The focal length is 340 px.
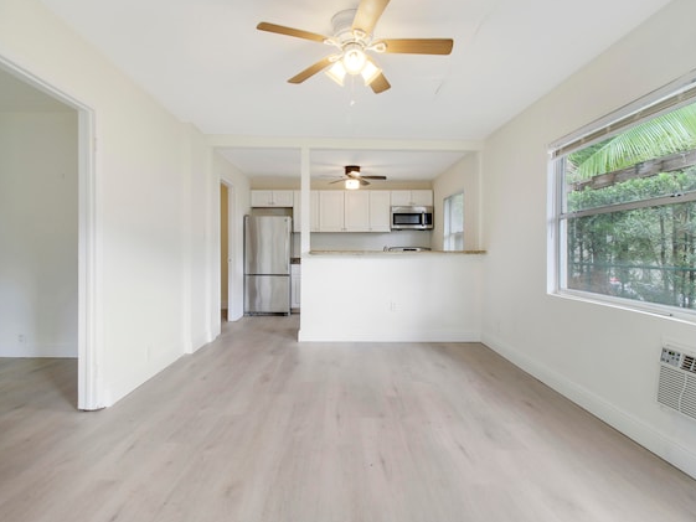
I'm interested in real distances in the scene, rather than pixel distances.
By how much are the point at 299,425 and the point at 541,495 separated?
4.05 feet

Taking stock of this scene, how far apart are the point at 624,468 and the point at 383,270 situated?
2.58m

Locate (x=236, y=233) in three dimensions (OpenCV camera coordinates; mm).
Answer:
(-1724, -421, 5068)

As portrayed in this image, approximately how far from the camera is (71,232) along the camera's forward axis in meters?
3.08

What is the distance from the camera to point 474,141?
12.8 feet

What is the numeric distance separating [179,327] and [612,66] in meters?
3.93

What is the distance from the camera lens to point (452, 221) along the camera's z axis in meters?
5.33

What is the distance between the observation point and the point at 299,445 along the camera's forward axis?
1795 mm

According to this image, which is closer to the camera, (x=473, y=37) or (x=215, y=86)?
(x=473, y=37)

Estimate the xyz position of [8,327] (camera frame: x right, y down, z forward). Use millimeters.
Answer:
(-3265, 641, 3067)

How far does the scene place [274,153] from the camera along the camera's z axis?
420 cm

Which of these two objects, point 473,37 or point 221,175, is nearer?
point 473,37

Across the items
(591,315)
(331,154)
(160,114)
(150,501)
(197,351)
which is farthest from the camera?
(331,154)

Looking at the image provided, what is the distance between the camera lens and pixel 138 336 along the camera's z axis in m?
2.56

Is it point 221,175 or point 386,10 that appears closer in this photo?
point 386,10

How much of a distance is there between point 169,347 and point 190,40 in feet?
8.16

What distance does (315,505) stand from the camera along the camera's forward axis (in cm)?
138

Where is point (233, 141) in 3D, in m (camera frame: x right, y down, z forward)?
(-1.28, -1.33, 3.67)

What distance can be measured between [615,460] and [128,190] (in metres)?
3.42

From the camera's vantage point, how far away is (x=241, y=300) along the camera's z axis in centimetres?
521

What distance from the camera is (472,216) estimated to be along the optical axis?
426cm

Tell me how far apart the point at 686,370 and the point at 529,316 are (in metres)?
1.35

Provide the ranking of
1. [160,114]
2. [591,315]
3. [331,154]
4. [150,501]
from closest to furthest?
[150,501], [591,315], [160,114], [331,154]
